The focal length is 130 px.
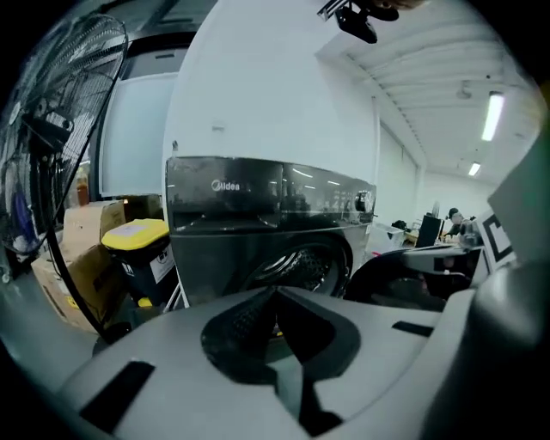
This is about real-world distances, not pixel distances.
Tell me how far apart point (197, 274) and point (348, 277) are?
494 mm

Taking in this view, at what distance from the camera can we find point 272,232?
25.1 cm

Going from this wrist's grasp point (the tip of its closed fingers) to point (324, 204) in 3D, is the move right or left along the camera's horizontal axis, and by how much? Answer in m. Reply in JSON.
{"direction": "right", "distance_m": 0.106}

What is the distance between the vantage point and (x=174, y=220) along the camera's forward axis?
0.194 m

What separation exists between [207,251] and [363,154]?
73.60 inches

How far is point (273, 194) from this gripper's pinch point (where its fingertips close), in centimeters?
16.2

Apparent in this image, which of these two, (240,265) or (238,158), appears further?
(240,265)

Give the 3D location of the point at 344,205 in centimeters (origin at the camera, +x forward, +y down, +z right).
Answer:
(30.8, -4.1, 18.1)

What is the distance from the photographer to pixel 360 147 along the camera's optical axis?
1.266 metres

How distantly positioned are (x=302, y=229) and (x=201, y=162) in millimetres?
231

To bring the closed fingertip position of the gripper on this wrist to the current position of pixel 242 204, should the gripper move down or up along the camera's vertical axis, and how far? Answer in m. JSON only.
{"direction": "up", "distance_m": 0.084}

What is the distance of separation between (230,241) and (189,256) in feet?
0.280

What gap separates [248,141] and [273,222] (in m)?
0.813

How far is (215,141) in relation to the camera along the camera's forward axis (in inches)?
28.21

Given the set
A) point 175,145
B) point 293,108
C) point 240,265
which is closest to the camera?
point 240,265

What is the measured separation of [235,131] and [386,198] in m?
2.775

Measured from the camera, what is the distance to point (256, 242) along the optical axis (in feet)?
0.799

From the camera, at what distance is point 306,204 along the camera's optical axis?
0.856 ft

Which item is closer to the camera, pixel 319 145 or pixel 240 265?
pixel 240 265

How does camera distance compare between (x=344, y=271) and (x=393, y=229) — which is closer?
(x=344, y=271)

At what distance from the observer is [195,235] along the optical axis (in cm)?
20.9

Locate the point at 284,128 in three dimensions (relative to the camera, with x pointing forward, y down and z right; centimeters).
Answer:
(87.9, -72.7, 8.0)

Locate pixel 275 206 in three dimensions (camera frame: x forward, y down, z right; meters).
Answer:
(0.240, -0.028, 0.003)

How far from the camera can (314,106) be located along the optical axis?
0.920 meters

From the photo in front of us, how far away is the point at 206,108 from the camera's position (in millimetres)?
618

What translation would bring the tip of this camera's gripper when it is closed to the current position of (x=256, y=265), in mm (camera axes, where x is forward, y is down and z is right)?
(160, 42, -45)

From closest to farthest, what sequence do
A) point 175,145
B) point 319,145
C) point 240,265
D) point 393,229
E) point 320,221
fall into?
point 240,265 < point 320,221 < point 175,145 < point 319,145 < point 393,229
